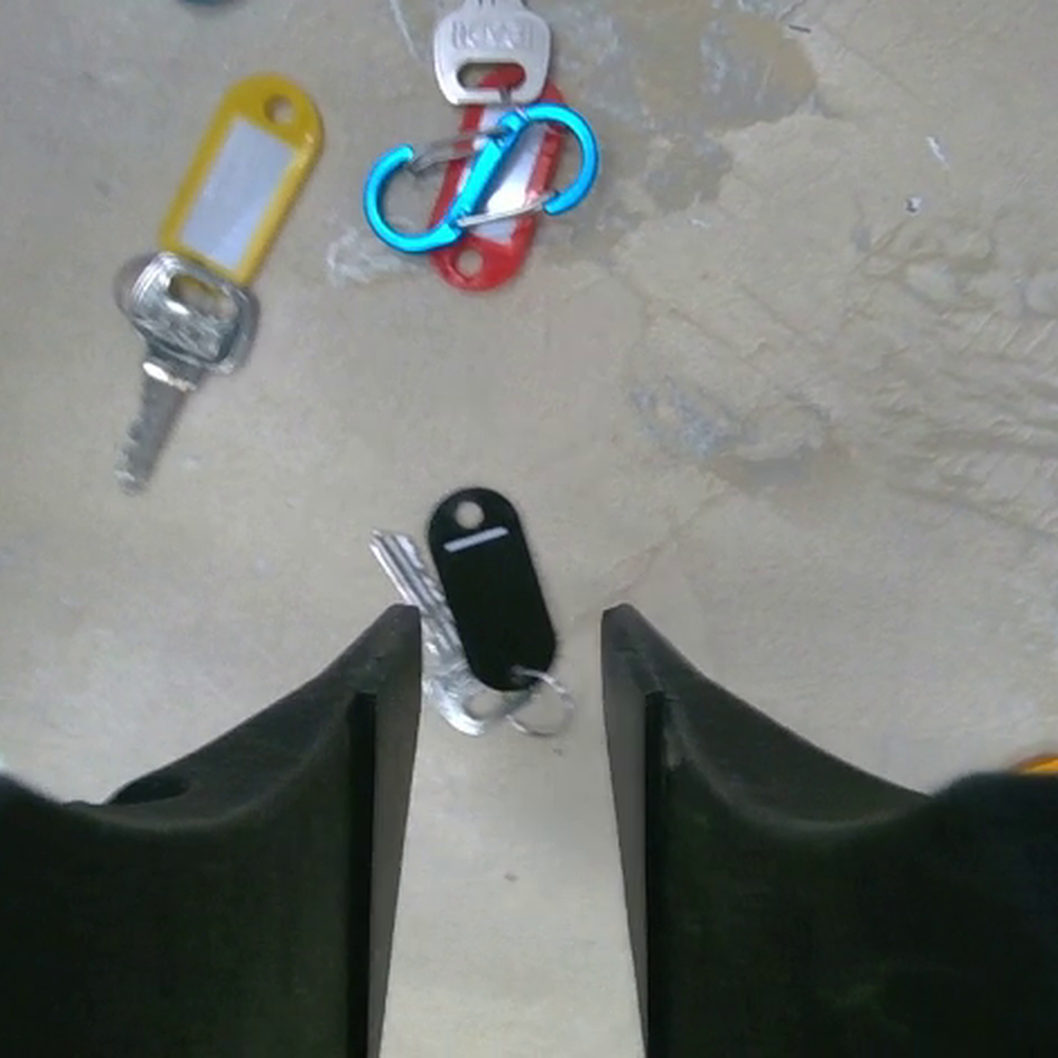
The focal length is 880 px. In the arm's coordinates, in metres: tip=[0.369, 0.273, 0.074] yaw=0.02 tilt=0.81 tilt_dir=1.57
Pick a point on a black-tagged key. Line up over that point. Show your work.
Black-tagged key: at (474, 532)
Going straight down, the gripper lands at: (507, 580)
Gap right in the picture ≈ -0.008 m
Gap up in the picture ≈ 0.011 m
Picture right, in the arm's axes = (cos(yaw), sin(yaw)) = (cos(0.02), sin(0.02)) = (1.000, 0.020)
Picture up, in the arm's axes = (-sin(yaw), cos(yaw)) = (-0.020, 1.000)
Move = gap right × picture right + gap up × picture up = -0.008 × (1.000, 0.020) + 0.011 × (-0.020, 1.000) = (-0.008, 0.011) m
Target = tip + move = (0.369, 0.273) + (-0.008, 0.011) = (0.361, 0.284) m
Distance to move = √((-0.008)² + 0.011²) = 0.014 m
Already lined up (within 0.02 m)? 0.014 < 0.02, so yes
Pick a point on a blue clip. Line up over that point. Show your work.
Blue clip: at (498, 140)
Going straight down, the gripper lands at: (507, 580)
Gap right in the picture ≈ -0.002 m
Gap up in the picture ≈ 0.096 m
Picture right, in the arm's axes = (cos(yaw), sin(yaw)) = (cos(0.02), sin(0.02)) = (1.000, 0.020)
Picture up, in the arm's axes = (-sin(yaw), cos(yaw)) = (-0.020, 1.000)
Move = gap right × picture right + gap up × picture up = -0.002 × (1.000, 0.020) + 0.096 × (-0.020, 1.000) = (-0.004, 0.096) m
Target = tip + move = (0.369, 0.273) + (-0.004, 0.096) = (0.365, 0.369) m
Distance to move = √((-0.004)² + 0.096²) = 0.096 m
Already lined up (within 0.02 m)? 0.096 ≥ 0.02, so no
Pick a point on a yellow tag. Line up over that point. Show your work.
Yellow tag: at (261, 149)
Going straight down, the gripper lands at: (507, 580)
Gap right in the picture ≈ -0.053 m
Gap up in the picture ≈ 0.095 m
Picture right, in the arm's axes = (cos(yaw), sin(yaw)) = (cos(0.02), sin(0.02)) = (1.000, 0.020)
Picture up, in the arm's axes = (-sin(yaw), cos(yaw)) = (-0.020, 1.000)
Move = gap right × picture right + gap up × picture up = -0.053 × (1.000, 0.020) + 0.095 × (-0.020, 1.000) = (-0.055, 0.094) m
Target = tip + move = (0.369, 0.273) + (-0.055, 0.094) = (0.314, 0.367) m
Distance to move = √((-0.055)² + 0.094²) = 0.109 m
Already lined up (within 0.02 m)? 0.109 ≥ 0.02, so no
